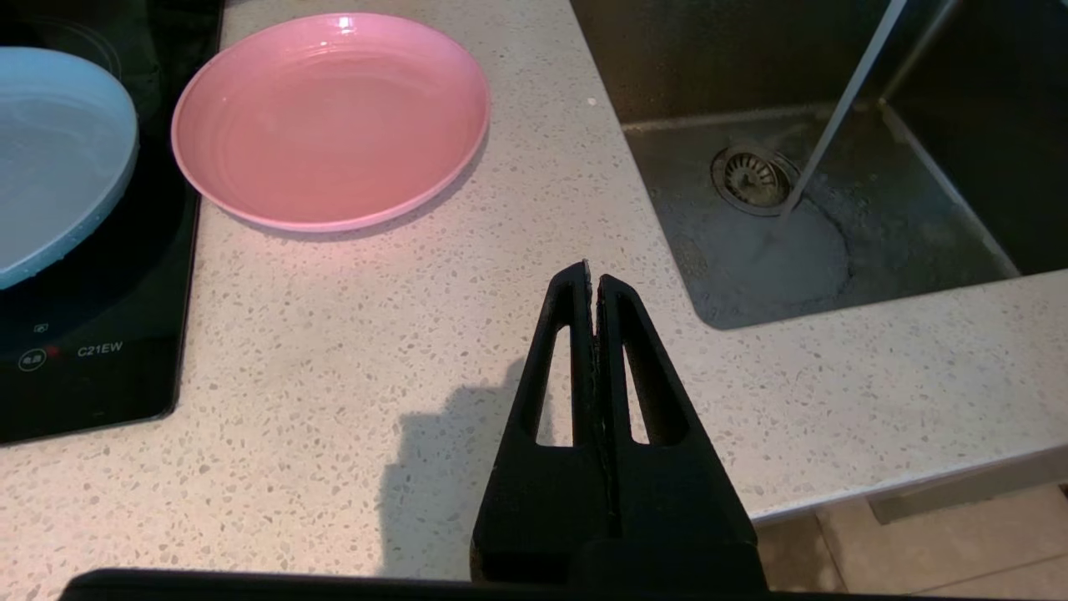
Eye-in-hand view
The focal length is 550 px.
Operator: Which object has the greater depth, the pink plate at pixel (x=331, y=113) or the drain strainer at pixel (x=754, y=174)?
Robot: the drain strainer
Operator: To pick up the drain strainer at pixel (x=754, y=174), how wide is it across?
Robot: 0.098 m
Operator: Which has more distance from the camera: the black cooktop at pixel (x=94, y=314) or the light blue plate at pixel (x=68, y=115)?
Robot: the light blue plate
